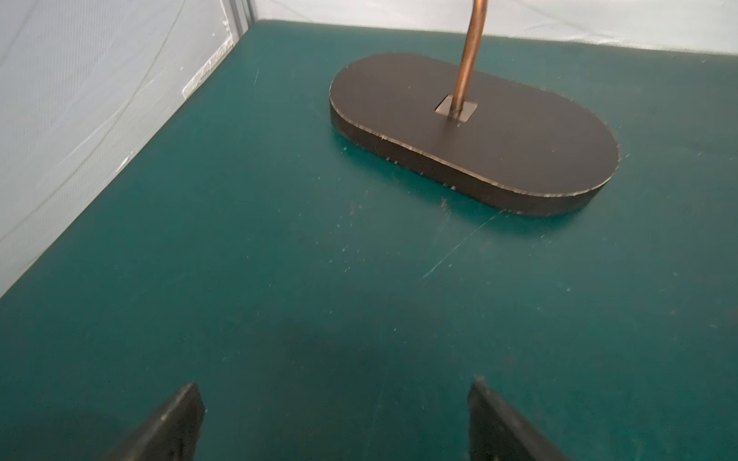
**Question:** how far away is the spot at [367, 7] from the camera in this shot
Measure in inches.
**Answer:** Roughly 14.3 inches.

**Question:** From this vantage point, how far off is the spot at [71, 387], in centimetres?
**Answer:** Roughly 14.1 centimetres.

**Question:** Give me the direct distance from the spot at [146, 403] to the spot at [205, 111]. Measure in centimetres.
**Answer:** Roughly 23.8 centimetres.

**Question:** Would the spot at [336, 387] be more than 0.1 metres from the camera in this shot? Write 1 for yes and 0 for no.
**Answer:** 1

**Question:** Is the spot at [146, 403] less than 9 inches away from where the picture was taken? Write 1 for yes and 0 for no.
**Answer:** 1

